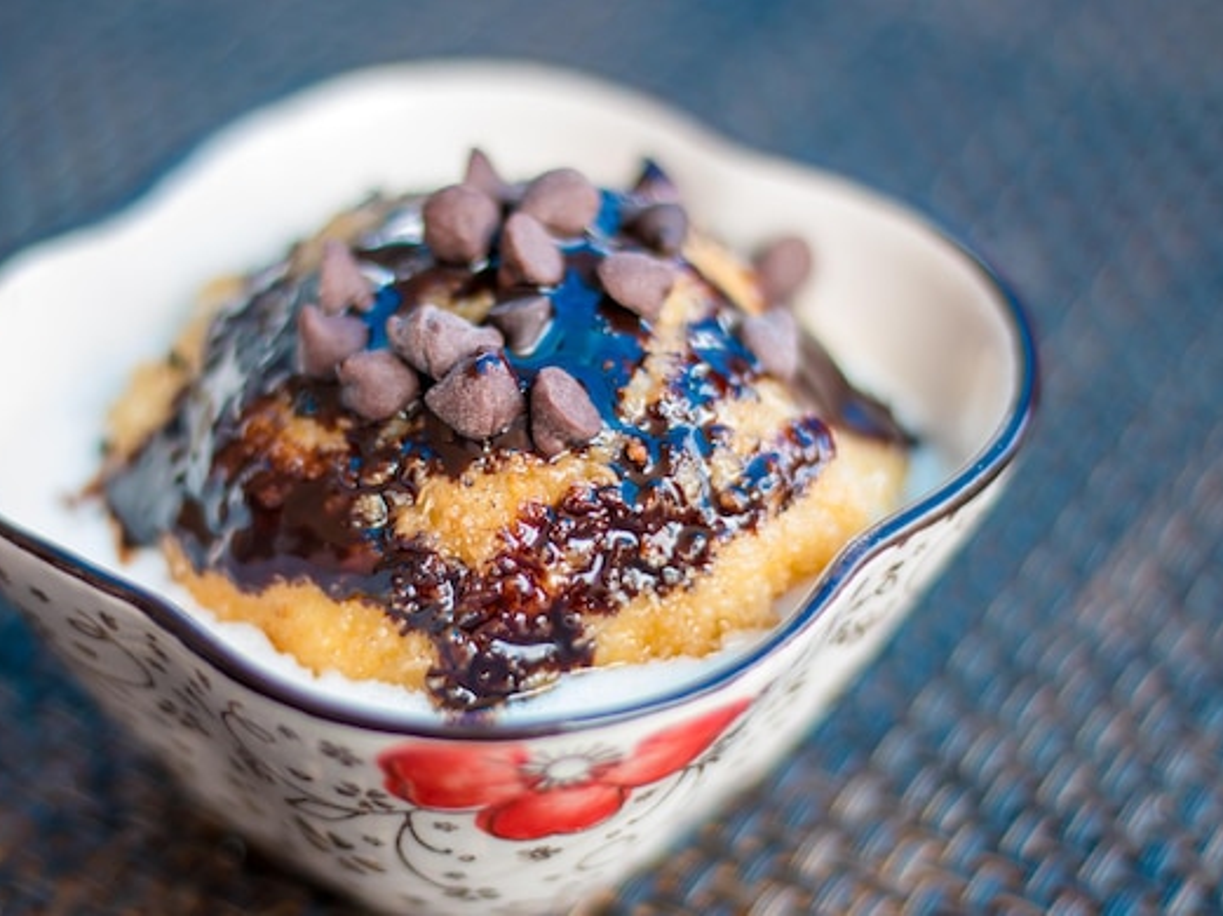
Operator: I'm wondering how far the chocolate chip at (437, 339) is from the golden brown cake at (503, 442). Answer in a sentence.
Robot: I get 1.2 cm.
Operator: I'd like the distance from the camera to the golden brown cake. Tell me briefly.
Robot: Roughly 22.2 cm from the viewpoint.
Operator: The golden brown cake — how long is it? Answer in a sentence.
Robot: I'd guess 7.8 cm.
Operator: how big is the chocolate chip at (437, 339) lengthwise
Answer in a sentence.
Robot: That's around 1.1 cm.
